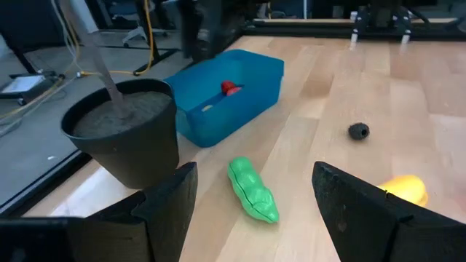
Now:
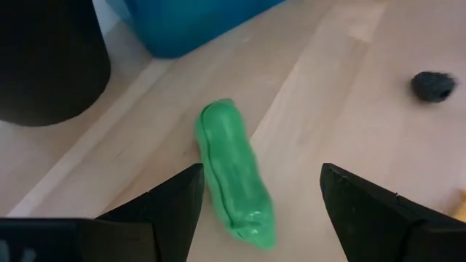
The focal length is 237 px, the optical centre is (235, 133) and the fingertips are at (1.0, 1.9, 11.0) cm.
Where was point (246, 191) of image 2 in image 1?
[257, 190]
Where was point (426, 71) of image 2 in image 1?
[352, 124]
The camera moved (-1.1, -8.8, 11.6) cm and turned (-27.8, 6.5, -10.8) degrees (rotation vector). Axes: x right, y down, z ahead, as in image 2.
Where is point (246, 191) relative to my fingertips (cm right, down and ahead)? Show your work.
Match in image 1: (257, 190)
Lens distortion: small
Without the rotation = (257, 190) rotated by (27.8, -6.5, 10.8) degrees = (230, 74)
Parallax in y = 74 - 191 = -117 px
Pixels from centre = 74 - 133 = -59 px
Depth = (focal length * move down - pixels from centre * move ahead) / parallax = (237 * (-8.8) - (-59) * 11.6) / (-117) = (-2085.6 - (-684.4)) / (-117) = -1401.2 / (-117) = 12.0 cm
Right of the camera = (x - centre x) * depth / focal length = (246 - 235) * 12.0 / 237 = 0.6 cm
Down from the camera = (y - centre y) * depth / focal length = (191 - 133) * 12.0 / 237 = 2.9 cm
Offset = (right, down, depth) - fingertips = (0.6, 2.9, 12.0) - (1.0, 1.9, 11.0) = (-0.4, 1.0, 1.0) cm
Between the fingers? maybe
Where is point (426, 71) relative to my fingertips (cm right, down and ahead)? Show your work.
Match in image 1: (352, 124)
Lens distortion: small
Without the rotation = (352, 124) rotated by (27.8, -6.5, 10.8) degrees = (343, 24)
Parallax in x = 343 - 426 = -83 px
Pixels from centre = 343 - 235 = 108 px
Depth = (focal length * move right - pixels from centre * move ahead) / parallax = (237 * (-1.1) - 108 * 11.6) / (-83) = (-260.7 - 1252.8) / (-83) = -1513.5 / (-83) = 18.2 cm
Right of the camera ≈ 14.9 cm
Down from the camera ≈ -4.8 cm
Offset = (right, down, depth) - fingertips = (14.9, -4.8, 18.2) - (1.0, 1.9, 11.0) = (13.9, -6.7, 7.2) cm
Between the fingers? no
